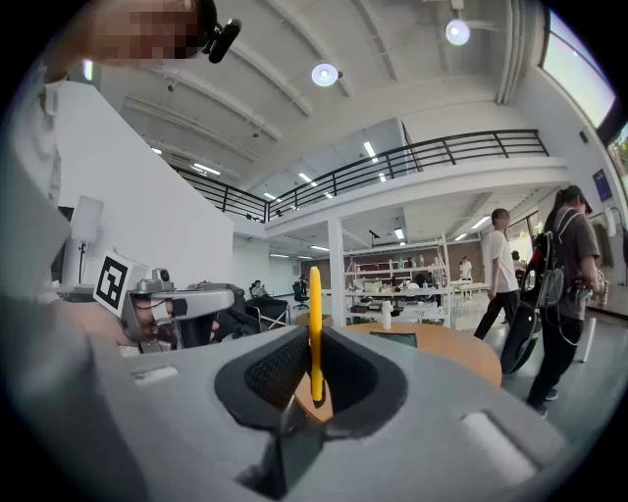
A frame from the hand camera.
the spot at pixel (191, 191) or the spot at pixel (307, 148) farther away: The spot at pixel (307, 148).
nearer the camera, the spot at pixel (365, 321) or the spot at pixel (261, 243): The spot at pixel (365, 321).
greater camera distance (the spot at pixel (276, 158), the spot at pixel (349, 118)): The spot at pixel (276, 158).
